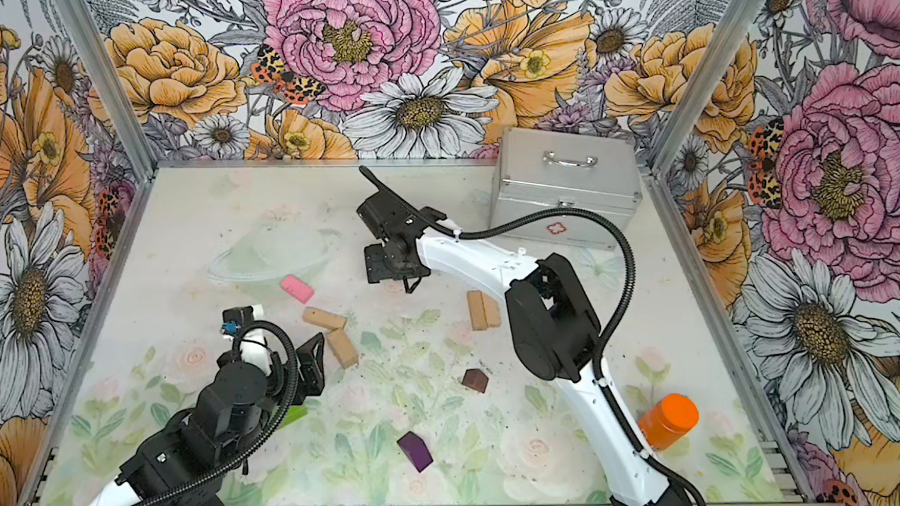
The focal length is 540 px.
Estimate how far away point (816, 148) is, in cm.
83.4
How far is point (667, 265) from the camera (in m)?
1.08
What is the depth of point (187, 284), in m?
1.03
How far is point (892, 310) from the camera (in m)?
0.71
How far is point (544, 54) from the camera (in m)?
1.06
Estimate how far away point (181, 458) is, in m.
0.57
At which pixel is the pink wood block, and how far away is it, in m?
(301, 290), 1.014 m
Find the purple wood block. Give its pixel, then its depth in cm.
(414, 448), 83.0 cm
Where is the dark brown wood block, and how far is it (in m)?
(474, 378), 0.898 m
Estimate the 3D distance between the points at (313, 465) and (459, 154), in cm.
74.9
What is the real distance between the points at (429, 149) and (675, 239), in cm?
56.0
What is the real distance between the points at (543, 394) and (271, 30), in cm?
81.7
